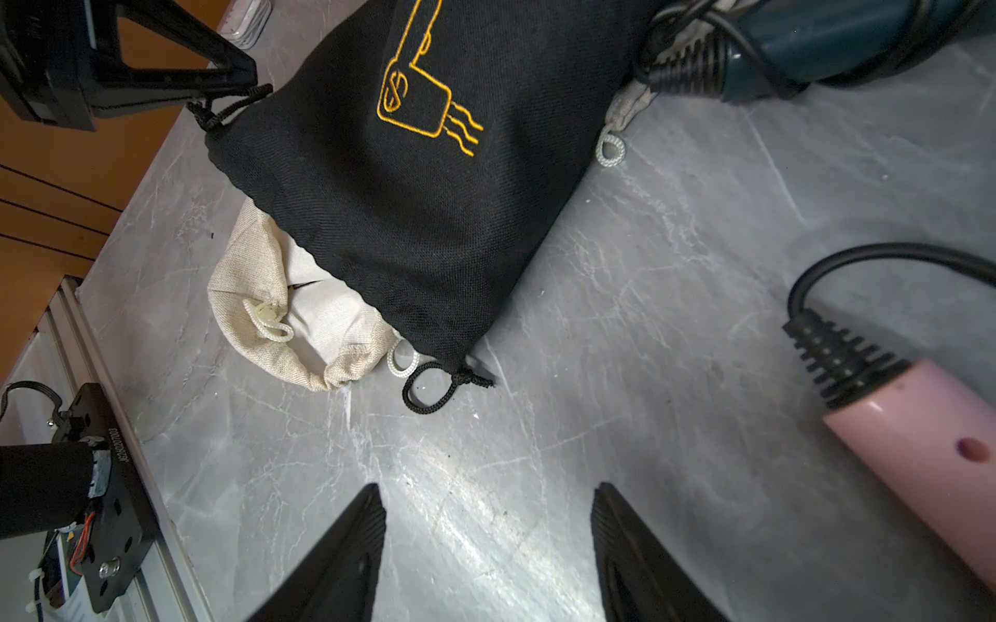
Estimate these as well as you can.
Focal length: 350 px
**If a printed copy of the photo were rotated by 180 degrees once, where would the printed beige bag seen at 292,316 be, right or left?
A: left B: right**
B

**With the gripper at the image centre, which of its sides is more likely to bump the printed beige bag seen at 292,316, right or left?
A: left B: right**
A

